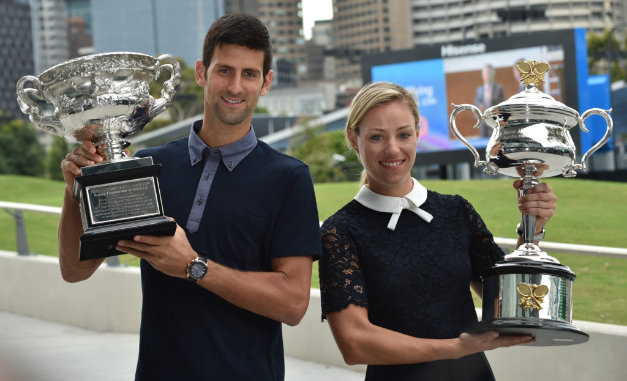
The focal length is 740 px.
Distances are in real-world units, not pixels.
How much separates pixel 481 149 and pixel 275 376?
18.9 metres

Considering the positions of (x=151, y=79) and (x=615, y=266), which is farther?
(x=615, y=266)

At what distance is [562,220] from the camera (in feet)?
36.6

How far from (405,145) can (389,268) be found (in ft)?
1.13

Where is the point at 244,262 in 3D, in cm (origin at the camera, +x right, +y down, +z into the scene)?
(-18, 19, 196)

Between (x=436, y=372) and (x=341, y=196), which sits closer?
(x=436, y=372)

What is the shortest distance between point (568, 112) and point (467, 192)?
12281 mm

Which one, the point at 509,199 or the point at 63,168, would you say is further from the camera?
the point at 509,199

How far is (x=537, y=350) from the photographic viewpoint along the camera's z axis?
12.5 ft

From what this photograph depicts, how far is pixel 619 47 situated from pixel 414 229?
188 ft

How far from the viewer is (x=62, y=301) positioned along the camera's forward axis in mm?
6219

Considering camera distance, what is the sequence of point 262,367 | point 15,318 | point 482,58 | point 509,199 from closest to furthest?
point 262,367 < point 15,318 < point 509,199 < point 482,58

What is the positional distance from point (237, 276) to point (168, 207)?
0.30 m

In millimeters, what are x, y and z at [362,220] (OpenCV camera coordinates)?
(138, 84, 2090)

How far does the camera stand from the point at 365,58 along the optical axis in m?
23.0

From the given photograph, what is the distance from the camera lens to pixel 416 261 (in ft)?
6.69

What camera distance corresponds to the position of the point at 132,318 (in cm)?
585

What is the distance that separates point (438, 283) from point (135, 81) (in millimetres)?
1015

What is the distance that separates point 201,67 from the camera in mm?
2102

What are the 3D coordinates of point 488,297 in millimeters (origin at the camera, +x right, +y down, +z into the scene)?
(494, 302, 2096)

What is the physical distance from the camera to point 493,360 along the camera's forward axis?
13.2 ft

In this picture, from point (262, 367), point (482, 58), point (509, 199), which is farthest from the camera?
point (482, 58)

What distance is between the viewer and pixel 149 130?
59.8m
